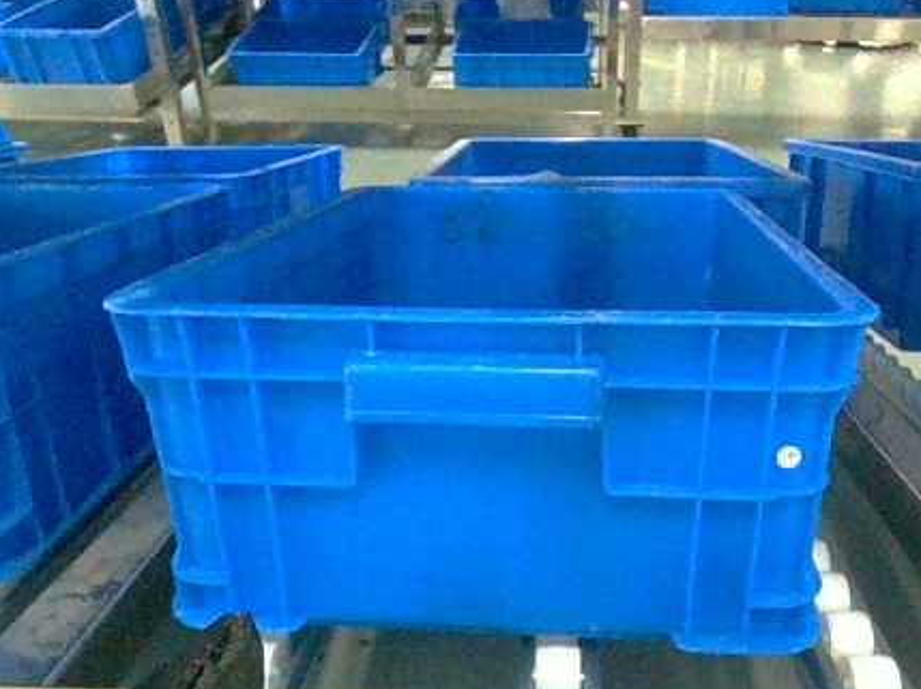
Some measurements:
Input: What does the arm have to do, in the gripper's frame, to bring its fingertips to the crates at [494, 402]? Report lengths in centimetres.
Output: 2.4 centimetres to the left / 8.3 centimetres down / 22.4 centimetres forward
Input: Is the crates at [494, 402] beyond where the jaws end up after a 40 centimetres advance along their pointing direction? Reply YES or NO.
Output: NO
